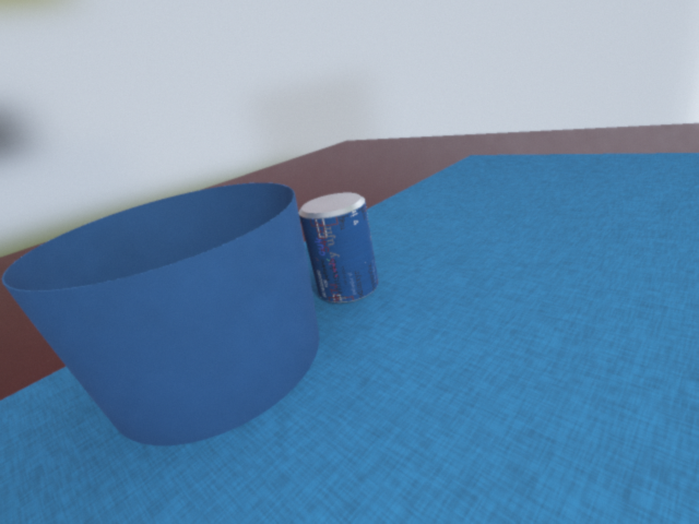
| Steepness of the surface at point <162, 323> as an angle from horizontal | 87 deg |
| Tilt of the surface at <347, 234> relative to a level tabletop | 90 deg |
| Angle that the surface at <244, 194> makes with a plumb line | 3 deg |
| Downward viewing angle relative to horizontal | 25 deg |
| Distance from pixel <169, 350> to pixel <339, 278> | 8in |
